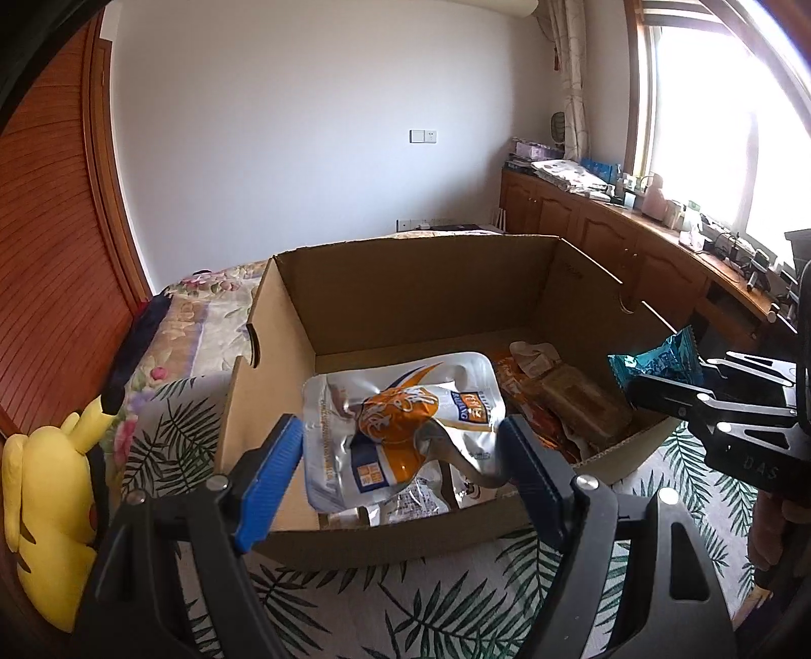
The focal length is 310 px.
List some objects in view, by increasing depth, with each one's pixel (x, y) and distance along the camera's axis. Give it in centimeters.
silver snack packet: [369, 433], 10.6 cm
silver snack packet: [422, 498], 19.6 cm
brown packaged bread: [580, 403], 23.1 cm
brown cardboard box: [384, 301], 31.0 cm
wooden cabinet: [605, 236], 121.8 cm
stack of papers: [567, 175], 136.4 cm
wooden cabinet: [557, 213], 151.0 cm
wooden cabinet: [519, 205], 182.3 cm

